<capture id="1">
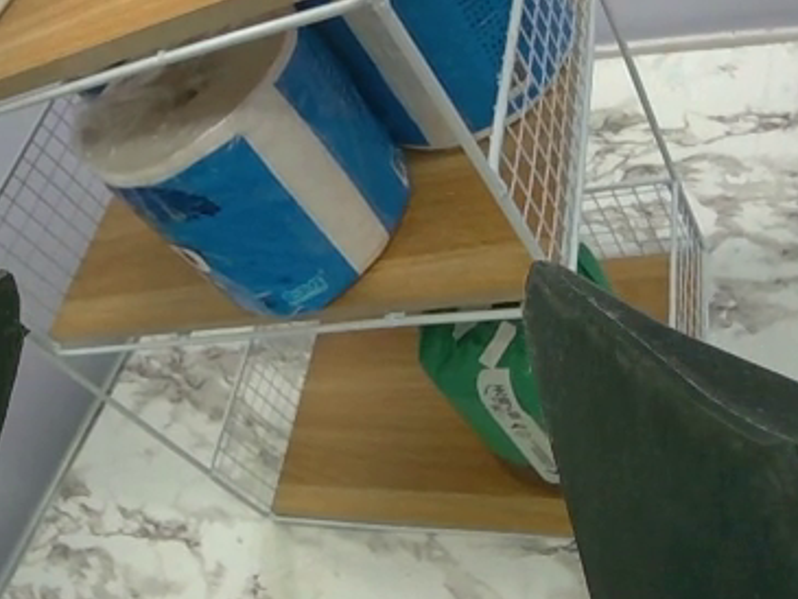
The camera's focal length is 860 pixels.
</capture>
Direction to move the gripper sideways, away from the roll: right.
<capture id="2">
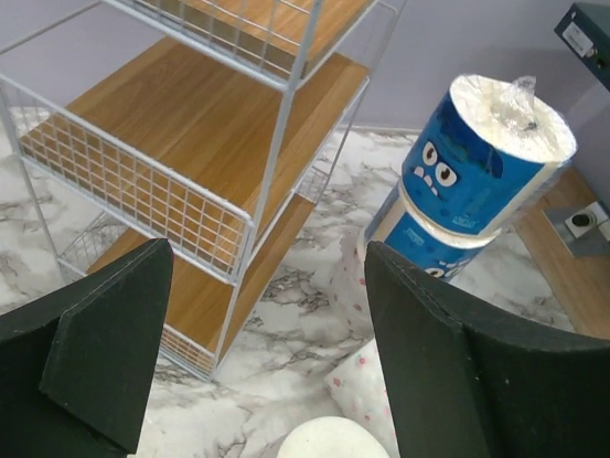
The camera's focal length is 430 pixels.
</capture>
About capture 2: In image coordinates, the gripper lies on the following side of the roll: left.
